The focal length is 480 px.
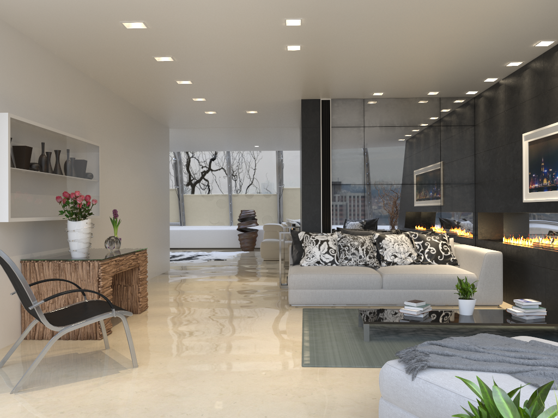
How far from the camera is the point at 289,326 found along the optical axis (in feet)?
16.3

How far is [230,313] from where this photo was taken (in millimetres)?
5630

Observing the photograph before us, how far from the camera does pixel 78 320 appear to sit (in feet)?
11.6

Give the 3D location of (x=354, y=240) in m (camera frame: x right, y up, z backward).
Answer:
(1.02, -0.43, -6.56)

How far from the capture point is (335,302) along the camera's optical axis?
5954mm

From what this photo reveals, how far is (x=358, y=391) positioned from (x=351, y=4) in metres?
3.00

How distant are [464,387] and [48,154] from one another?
4240mm

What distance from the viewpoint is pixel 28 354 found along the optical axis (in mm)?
4071

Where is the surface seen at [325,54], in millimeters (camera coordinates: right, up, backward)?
(508, 1686, -5273)

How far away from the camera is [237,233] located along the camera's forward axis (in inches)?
591

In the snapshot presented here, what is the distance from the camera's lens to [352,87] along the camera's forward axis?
6.70 metres

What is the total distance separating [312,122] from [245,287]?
275 centimetres

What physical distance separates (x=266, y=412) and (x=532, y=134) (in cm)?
444

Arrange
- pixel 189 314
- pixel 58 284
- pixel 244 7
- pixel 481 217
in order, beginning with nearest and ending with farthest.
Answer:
pixel 244 7 < pixel 58 284 < pixel 189 314 < pixel 481 217

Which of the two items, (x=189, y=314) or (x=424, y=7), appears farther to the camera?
(x=189, y=314)

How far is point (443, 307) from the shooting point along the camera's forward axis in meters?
5.91

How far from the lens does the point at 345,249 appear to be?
652 centimetres

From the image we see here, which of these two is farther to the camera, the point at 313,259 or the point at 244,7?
the point at 313,259

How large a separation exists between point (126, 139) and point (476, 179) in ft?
17.5

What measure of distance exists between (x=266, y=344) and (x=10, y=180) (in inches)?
103

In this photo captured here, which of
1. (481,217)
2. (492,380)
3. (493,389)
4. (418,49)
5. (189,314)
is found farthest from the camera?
(481,217)

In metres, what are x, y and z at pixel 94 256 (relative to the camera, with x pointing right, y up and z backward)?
(-1.83, -0.47, -4.78)

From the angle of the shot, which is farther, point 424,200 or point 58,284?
point 424,200
